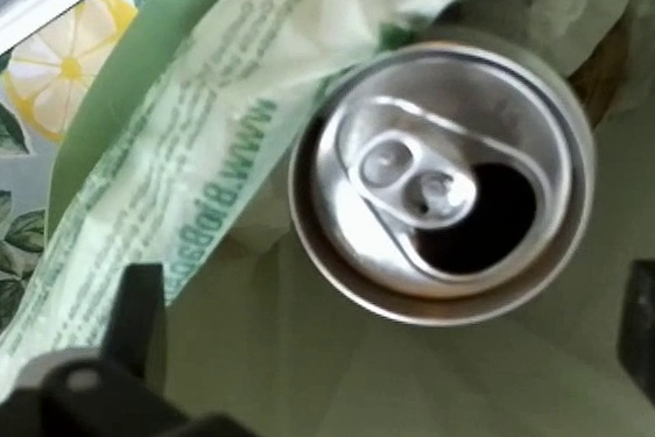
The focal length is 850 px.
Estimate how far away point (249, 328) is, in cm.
28.0
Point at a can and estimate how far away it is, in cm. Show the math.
Pixel: (443, 159)
Edges: (312, 259), (581, 108)
Size in the image = sqrt((581 - 312)^2 + (259 - 108)^2) = 308 px
Physical size: about 5.6 cm
Distance from the camera = focal length * physical size / size in the image = 850 * 5.6 / 308 = 15.5 cm
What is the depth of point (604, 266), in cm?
28.6
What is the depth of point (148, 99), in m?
0.175
